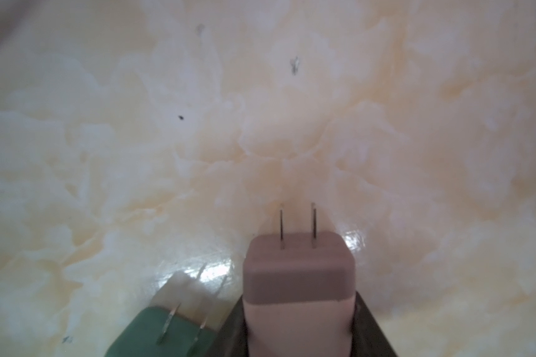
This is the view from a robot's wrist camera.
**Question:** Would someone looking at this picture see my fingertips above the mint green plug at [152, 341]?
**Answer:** Yes.

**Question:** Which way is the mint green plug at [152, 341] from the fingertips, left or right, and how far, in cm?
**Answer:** Close to 5.9 cm left.

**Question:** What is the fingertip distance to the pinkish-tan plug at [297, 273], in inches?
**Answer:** 1.3 in.

